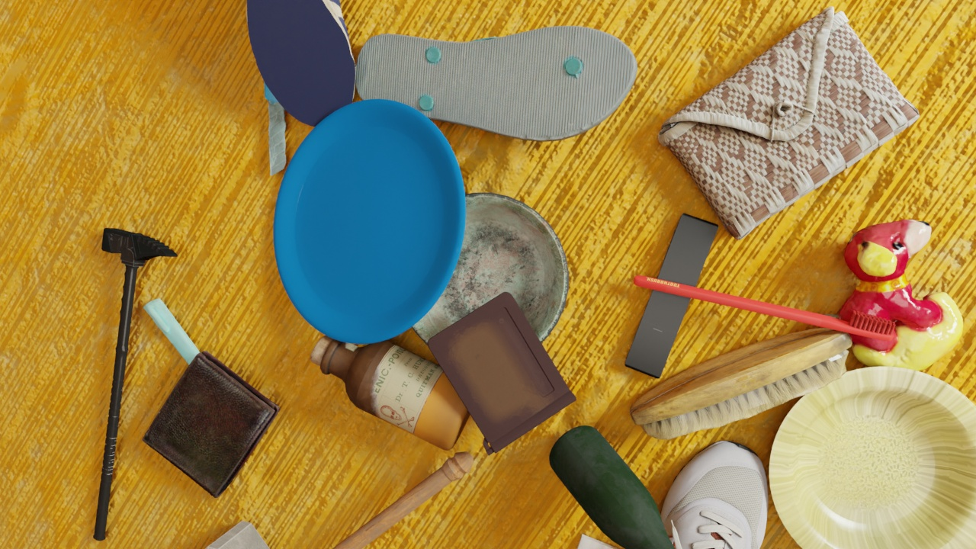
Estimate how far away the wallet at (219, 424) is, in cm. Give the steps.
Opposite edges: (242, 379), (176, 467)
Actual size across the line of sight ≈ 11.0 cm
Size in the image = √((242 − 176)² + (467 − 379)²) = 110 px
Focal length ≈ 700 px
Distance from the camera = focal length × actual size / size in the image = 700 × 11.0 / 110 = 70.0 cm
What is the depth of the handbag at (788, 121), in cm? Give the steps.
Opposite edges: (699, 189), (877, 64)
Actual size across the line of sight ≈ 18.9 cm
Size in the image = √((877 − 699)² + (189 − 64)²) = 218 px
Distance from the camera = focal length × actual size / size in the image = 700 × 18.9 / 218 = 60.7 cm
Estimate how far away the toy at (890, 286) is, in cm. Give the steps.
Opposite edges: (902, 219), (903, 368)
Actual size across the line of sight ≈ 12.7 cm
Size in the image = √((903 − 902)² + (368 − 219)²) = 149 px
Distance from the camera = focal length × actual size / size in the image = 700 × 12.7 / 149 = 59.7 cm
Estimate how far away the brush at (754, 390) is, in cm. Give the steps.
Opposite edges: (633, 420), (851, 343)
Actual size across the line of sight ≈ 20.3 cm
Size in the image = √((851 − 633)² + (420 − 343)²) = 231 px
Distance from the camera = focal length × actual size / size in the image = 700 × 20.3 / 231 = 61.5 cm
